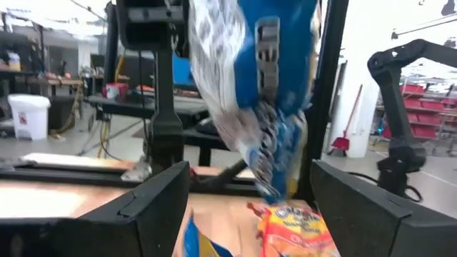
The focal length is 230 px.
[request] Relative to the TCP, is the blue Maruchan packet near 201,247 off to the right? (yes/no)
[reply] no
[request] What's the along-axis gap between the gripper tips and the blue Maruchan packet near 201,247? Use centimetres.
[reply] 3.0 centimetres
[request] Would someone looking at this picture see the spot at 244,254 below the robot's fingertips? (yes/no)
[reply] yes
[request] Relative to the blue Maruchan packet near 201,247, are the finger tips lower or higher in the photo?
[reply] higher
